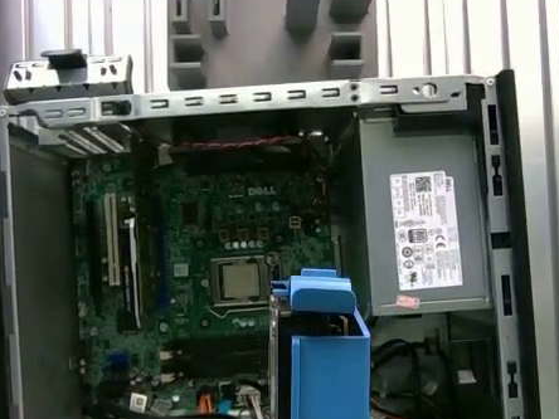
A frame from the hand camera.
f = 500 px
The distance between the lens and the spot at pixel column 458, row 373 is 32.4 cm.
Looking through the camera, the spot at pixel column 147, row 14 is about 51.3 cm away.
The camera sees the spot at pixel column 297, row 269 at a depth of 46.7 cm.
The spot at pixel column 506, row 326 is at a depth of 31.4 cm.
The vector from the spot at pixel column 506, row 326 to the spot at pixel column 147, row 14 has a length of 43.6 cm.
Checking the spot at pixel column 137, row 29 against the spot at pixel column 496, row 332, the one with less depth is the spot at pixel column 496, row 332.
